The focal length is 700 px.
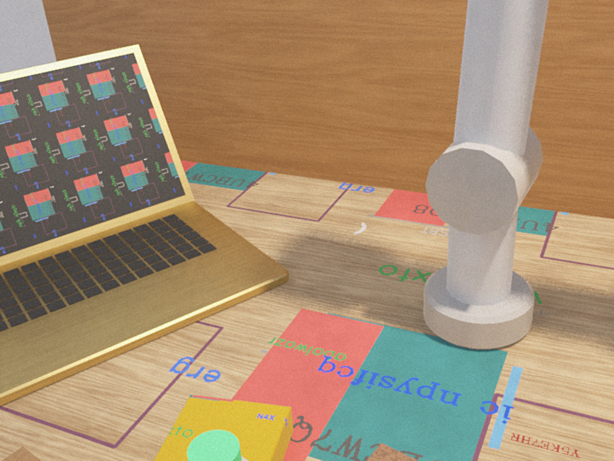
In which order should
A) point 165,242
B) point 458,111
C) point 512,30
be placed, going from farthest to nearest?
point 165,242
point 458,111
point 512,30

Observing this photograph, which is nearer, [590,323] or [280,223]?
[590,323]

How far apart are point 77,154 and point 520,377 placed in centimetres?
55.7

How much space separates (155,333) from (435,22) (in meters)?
0.46

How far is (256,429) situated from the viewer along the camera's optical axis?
0.52m

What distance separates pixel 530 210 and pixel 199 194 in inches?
16.65

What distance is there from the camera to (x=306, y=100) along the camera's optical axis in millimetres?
910

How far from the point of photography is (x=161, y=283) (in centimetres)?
73.2

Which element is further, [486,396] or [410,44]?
[410,44]

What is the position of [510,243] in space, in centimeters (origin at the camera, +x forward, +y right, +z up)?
(60.0, 17.4, -1.1)

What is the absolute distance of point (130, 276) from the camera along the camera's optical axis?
29.31 inches

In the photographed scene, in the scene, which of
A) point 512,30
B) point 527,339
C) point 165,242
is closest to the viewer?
point 512,30

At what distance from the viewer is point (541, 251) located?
0.76 meters

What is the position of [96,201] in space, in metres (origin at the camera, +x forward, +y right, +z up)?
(0.841, -0.252, 0.034)

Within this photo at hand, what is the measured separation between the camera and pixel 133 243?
0.81 m

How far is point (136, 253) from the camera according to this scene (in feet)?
2.59

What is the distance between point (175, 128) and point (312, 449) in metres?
0.61

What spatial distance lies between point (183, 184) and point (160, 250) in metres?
0.13

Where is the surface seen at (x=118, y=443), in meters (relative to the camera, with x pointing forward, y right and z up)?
(0.553, -0.148, -0.167)

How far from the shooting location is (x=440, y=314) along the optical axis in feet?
2.05

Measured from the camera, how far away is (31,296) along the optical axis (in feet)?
2.37

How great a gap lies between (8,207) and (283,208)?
1.056 ft
